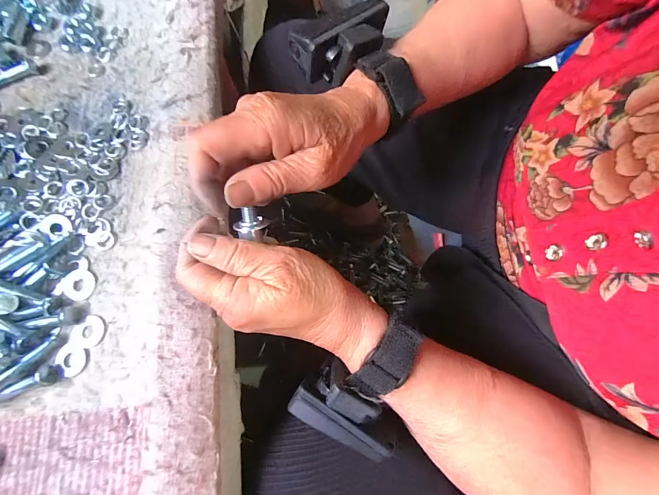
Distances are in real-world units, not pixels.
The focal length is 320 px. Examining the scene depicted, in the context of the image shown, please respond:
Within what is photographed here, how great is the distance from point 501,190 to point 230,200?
0.829ft

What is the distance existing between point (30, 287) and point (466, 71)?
0.354 m

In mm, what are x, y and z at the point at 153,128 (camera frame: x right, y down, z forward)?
(-149, -100, 266)

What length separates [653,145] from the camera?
17.4 cm

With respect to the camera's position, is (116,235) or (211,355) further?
(116,235)

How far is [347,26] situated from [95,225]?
0.234 metres

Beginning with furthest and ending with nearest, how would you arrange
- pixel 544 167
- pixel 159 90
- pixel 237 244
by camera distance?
1. pixel 159 90
2. pixel 544 167
3. pixel 237 244

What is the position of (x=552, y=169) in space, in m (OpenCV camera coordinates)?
(0.159, -0.056, 0.226)

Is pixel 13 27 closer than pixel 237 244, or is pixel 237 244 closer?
pixel 237 244

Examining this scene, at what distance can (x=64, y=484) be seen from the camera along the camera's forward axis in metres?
0.191

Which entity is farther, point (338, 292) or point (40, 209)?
point (40, 209)

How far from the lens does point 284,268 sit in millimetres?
177

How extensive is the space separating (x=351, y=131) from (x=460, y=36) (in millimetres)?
124

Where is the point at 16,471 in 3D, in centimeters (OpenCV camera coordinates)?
(-19.5, 14.0, 19.8)

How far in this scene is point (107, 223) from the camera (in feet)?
0.798

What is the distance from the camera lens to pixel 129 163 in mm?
260

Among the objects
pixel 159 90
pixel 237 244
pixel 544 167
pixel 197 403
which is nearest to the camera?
pixel 237 244

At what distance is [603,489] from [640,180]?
0.177 meters

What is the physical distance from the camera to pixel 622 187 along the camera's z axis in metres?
0.191

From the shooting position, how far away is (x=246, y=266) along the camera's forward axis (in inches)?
6.98

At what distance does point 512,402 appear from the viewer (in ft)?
0.658

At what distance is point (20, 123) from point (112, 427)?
0.856 feet

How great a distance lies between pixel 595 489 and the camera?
0.182m
